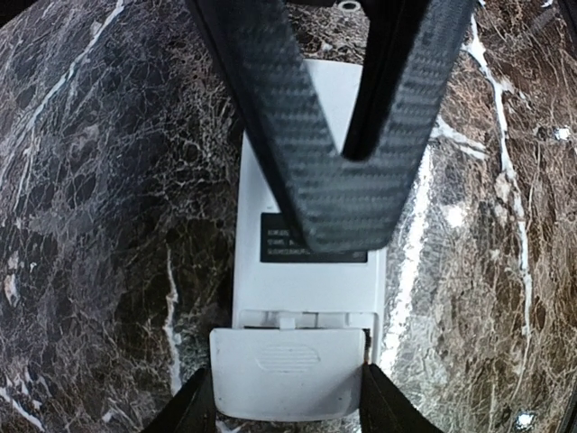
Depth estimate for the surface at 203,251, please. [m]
Approximately 0.121 meters.

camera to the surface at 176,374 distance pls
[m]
0.113 meters.

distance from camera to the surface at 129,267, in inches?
It's 4.7 inches away.

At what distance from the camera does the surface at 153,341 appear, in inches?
It's 4.5 inches away.

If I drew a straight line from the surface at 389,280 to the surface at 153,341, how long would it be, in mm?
Approximately 101 millimeters.

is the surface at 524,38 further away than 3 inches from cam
Yes.

